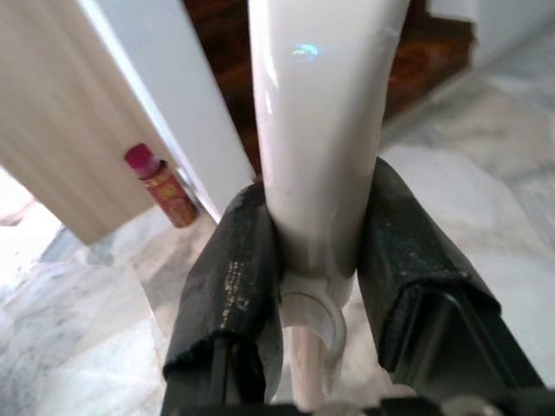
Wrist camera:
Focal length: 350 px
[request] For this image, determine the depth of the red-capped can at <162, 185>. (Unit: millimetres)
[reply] Measured from the camera, the red-capped can at <162, 185> is 1088 millimetres away.
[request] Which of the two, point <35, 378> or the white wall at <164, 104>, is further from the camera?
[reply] Of point <35, 378> and the white wall at <164, 104>, the more remote from the camera is point <35, 378>.
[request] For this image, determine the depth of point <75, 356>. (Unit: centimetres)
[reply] The camera sees point <75, 356> at a depth of 97.1 centimetres.
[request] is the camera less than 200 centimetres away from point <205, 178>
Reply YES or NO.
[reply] YES
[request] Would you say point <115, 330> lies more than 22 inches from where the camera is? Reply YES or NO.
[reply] YES
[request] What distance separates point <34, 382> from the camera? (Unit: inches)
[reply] Point <34, 382> sits 37.4 inches from the camera.
